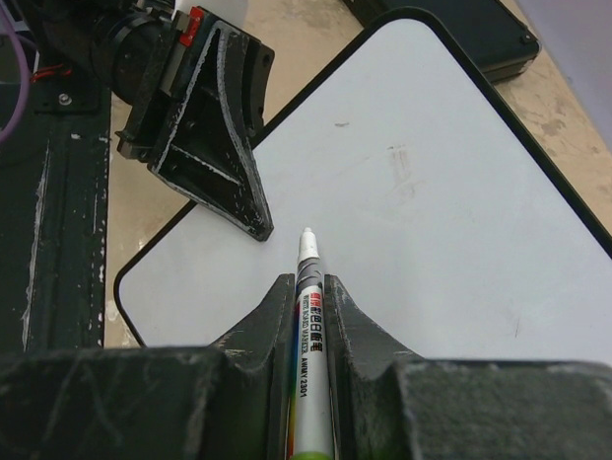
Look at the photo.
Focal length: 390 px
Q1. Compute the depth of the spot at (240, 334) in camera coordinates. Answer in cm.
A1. It's about 8.9cm away.

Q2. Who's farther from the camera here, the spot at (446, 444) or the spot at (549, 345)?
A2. Looks like the spot at (549, 345).

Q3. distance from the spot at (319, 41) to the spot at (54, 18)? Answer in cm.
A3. 40.3cm or so.

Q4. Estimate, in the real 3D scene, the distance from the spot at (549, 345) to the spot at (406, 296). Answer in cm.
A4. Roughly 7.0cm.

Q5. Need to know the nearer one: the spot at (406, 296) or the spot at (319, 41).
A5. The spot at (406, 296) sits closer.

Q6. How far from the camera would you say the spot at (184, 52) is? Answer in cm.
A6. About 21.3cm.

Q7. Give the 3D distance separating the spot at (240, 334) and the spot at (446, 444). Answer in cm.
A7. Roughly 6.5cm in a straight line.

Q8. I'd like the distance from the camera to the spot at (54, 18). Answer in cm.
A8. Depth: 26.8cm.

